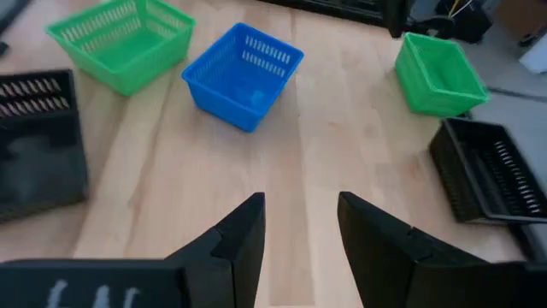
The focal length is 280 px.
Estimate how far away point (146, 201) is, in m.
0.295
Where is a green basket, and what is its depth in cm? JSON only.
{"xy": [424, 75], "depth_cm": 44.2}
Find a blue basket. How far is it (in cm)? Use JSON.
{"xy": [236, 77], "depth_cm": 42.9}
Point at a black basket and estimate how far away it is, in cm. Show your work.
Pixel: (494, 192)
Endpoints: (445, 190), (523, 159)
Apparent span = √((523 − 445)² + (190 − 159)²) = 84 px
Actual span ≈ 11.8 cm
Depth = focal length × actual span ÷ apparent span = 280 × 11.8 ÷ 84 = 39.3 cm
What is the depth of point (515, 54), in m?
2.726
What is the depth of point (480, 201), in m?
0.327
